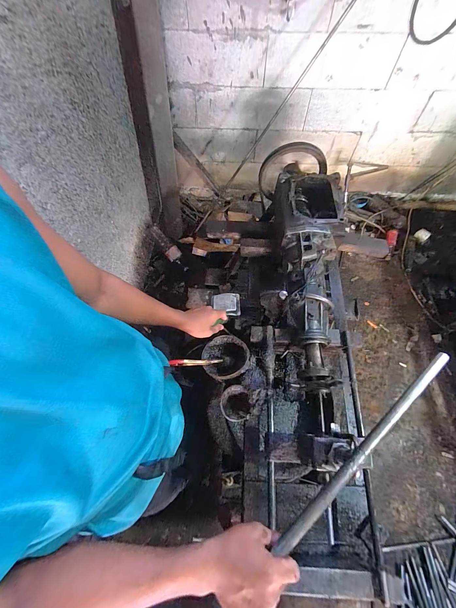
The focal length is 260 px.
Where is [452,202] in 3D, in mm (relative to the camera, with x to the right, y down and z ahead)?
(1513, -686, 1730)

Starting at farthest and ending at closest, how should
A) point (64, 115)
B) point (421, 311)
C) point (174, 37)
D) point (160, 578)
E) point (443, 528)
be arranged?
point (421, 311) → point (174, 37) → point (443, 528) → point (64, 115) → point (160, 578)

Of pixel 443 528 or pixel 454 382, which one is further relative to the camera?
pixel 454 382

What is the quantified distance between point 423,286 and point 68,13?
2.002m

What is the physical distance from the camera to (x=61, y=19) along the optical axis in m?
0.783

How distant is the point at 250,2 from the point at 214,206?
0.992 meters

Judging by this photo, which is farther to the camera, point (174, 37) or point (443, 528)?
point (174, 37)

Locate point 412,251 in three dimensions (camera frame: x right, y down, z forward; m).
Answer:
(1.149, -0.325, 1.598)

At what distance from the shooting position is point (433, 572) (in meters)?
0.994

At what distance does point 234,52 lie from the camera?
1.198 meters

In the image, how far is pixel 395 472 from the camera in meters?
1.164

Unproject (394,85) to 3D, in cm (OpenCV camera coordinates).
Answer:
(81.3, -106.6, 125.0)

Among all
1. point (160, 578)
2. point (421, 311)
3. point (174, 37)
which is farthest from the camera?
point (421, 311)

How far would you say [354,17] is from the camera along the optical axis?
104.5 cm

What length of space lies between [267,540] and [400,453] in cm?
117.8

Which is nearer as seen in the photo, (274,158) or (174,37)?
(274,158)

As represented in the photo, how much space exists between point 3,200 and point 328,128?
1.689m

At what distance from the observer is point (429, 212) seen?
1766mm

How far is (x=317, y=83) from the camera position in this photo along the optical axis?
49.62 inches

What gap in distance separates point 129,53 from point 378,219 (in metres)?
1.633

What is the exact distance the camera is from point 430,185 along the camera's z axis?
168.6cm

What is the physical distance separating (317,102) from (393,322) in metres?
1.247

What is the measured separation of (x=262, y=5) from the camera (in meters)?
1.051
